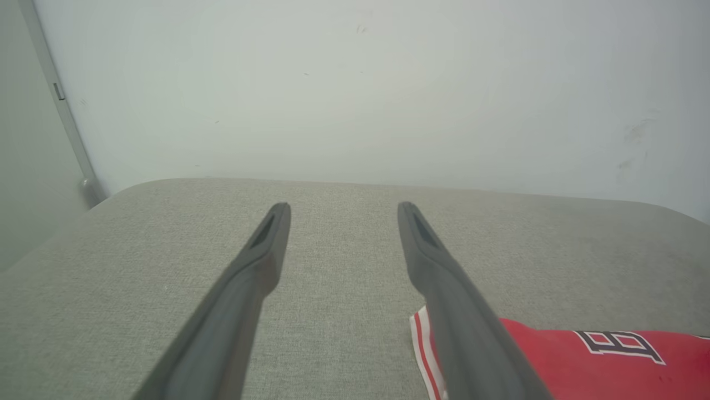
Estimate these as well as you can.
Which is the more faraway one, the garment @ <583, 361> or the surface at <303, 94>? Tell me briefly.
The surface at <303, 94> sits farther back.
Please tell me the depth of the surface at <459, 45> as seen from the camera. Answer in cm. Tell me briefly.
It's 56.1 cm away.
depth of the surface at <242, 91>
Answer in cm. Tell me briefly.
Its depth is about 59.3 cm.
What distance is the surface at <338, 87> from the camera at, in cm? Tell me briefly.
Its depth is about 59.4 cm.
How far is the surface at <287, 22> from where the picture was taken, in cm? Tell me briefly.
Roughly 53.2 cm.
depth from camera for the surface at <591, 330>
Answer in cm. Tell me briefly.
The depth is 23.9 cm.
Depth of the surface at <193, 138> from the viewer, in cm? Tell me briefly.
Around 64.3 cm.
